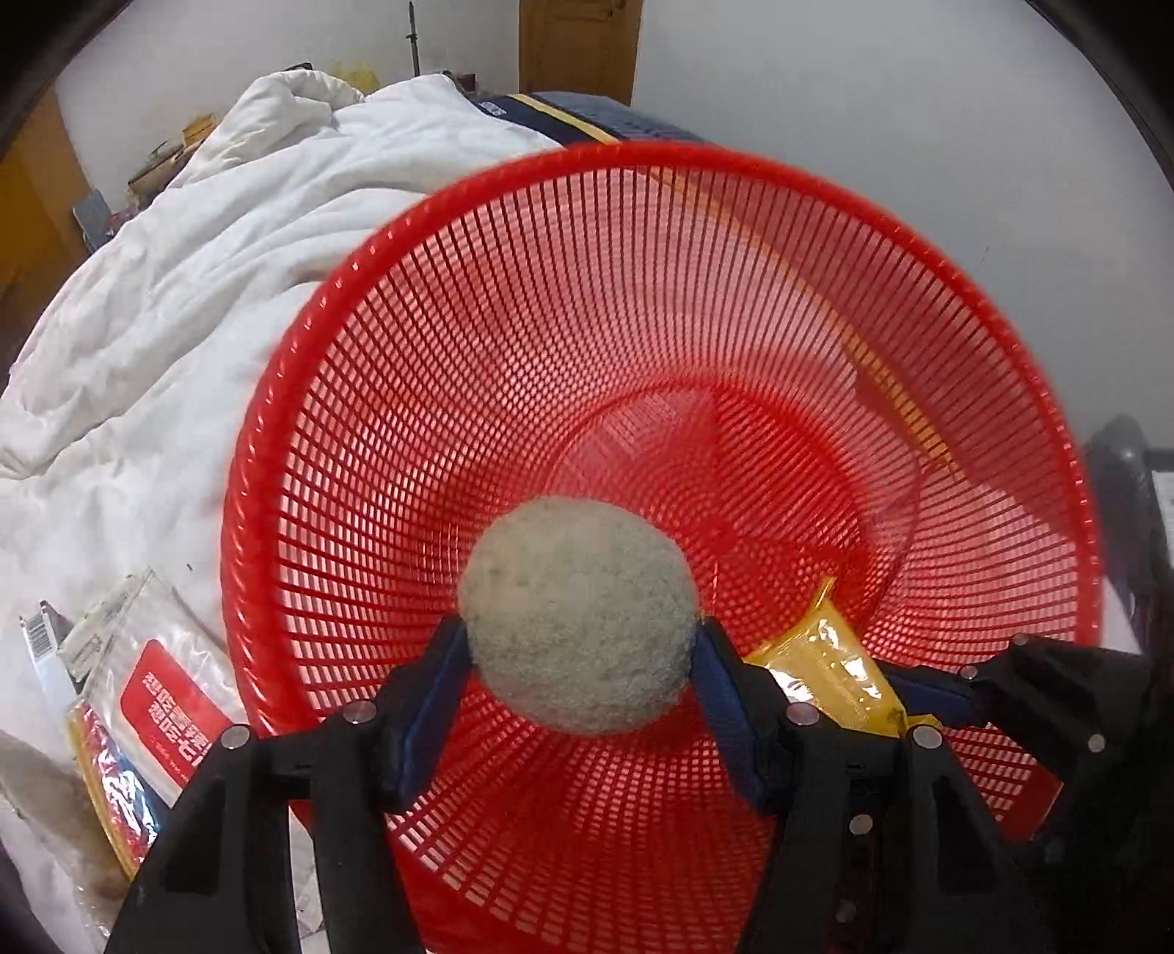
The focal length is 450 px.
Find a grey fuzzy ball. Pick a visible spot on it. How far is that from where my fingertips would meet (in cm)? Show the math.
Where the fingertips would meet: at (579, 622), depth ~ 13.1 cm
Grey fuzzy ball: at (577, 597), depth ~ 9.8 cm
Ahead = object depth - fingertip depth = 9.8 - 13.1 = -3.3 cm
Right of the fingertips ~ 0.0 cm
Down from the fingertips ~ -1.4 cm
Total distance = sqrt(ahead**2 + right**2 + down**2) = sqrt((-3.3)**2 + 0.0**2 + (-1.4)**2) = 3.6 cm
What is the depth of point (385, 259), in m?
0.137
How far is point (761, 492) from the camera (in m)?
0.219
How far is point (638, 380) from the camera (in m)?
0.234
